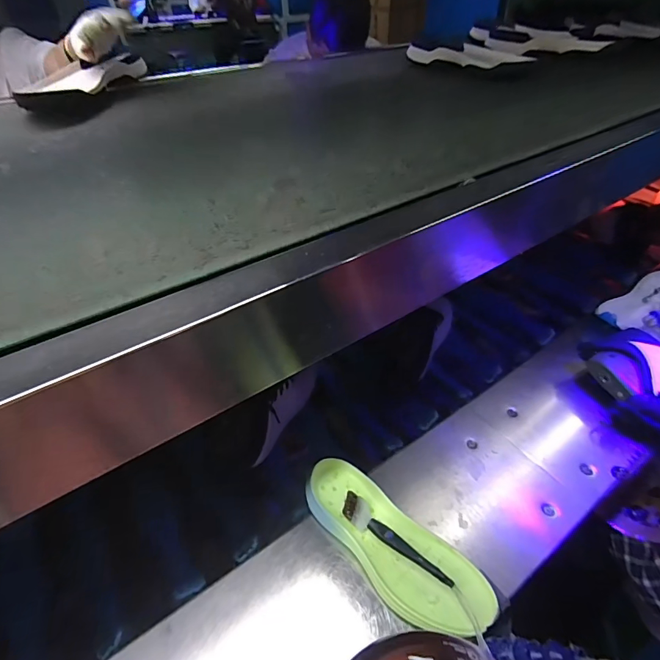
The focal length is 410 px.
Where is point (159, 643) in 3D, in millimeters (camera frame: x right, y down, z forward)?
(-201, 371, 477)

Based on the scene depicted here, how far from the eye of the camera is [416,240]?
84.9 cm

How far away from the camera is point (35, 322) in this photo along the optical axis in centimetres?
28.5

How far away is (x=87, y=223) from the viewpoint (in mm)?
379

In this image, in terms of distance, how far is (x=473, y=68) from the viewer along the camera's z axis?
85.0 cm

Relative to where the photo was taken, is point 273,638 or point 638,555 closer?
point 273,638

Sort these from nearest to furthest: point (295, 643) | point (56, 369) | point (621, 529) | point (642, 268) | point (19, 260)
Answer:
1. point (56, 369)
2. point (19, 260)
3. point (295, 643)
4. point (621, 529)
5. point (642, 268)

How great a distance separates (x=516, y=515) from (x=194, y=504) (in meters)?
0.500

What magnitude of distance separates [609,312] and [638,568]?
1.555ft

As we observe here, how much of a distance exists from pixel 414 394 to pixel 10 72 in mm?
1286

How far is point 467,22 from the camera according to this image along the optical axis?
1399 millimetres

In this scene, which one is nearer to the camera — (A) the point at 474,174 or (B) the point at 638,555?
(A) the point at 474,174

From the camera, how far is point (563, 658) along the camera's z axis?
363 mm

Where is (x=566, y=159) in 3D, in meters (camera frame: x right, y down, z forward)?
(0.279, -0.202, 0.482)

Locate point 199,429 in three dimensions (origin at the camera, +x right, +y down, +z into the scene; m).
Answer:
(-0.219, 0.168, 0.685)

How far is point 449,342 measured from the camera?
916 mm

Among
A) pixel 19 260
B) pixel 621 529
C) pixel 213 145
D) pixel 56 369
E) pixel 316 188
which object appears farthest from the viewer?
pixel 621 529

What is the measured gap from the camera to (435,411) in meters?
0.773

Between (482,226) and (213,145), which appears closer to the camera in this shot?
(213,145)

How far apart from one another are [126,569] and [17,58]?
1.245 m

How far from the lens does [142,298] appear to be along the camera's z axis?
301 millimetres

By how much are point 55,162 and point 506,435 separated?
2.551 ft

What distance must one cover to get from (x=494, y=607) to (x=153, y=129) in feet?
2.585
